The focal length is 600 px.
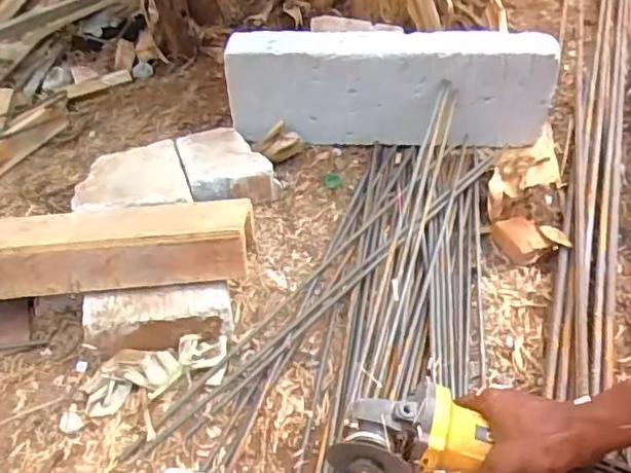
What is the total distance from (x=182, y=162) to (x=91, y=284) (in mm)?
351

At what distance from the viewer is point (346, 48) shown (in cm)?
113.0

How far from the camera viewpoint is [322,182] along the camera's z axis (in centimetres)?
114.7

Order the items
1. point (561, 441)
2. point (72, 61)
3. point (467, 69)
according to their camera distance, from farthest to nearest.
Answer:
1. point (72, 61)
2. point (467, 69)
3. point (561, 441)

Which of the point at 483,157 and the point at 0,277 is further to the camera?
the point at 483,157

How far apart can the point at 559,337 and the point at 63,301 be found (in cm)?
72.8

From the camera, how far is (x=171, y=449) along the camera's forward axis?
0.733 meters

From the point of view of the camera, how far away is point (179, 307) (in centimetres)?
83.5

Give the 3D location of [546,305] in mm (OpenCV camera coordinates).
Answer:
(336, 101, 873)

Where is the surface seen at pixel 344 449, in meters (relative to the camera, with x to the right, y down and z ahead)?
(0.025, 0.183, 0.514)

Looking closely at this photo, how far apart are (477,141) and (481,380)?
57.0 centimetres

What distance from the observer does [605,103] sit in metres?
1.318

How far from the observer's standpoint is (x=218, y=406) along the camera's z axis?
0.776 meters

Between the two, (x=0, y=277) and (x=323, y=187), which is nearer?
(x=0, y=277)

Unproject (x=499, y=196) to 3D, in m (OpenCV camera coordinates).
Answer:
(0.314, -0.067, 1.021)

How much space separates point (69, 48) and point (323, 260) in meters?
1.239

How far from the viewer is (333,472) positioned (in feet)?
1.787

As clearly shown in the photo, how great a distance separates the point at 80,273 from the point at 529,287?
0.656 meters

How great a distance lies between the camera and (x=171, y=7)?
1529mm

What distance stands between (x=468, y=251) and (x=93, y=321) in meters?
0.593

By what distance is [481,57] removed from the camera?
3.583 feet

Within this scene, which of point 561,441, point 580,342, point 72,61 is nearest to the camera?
point 561,441
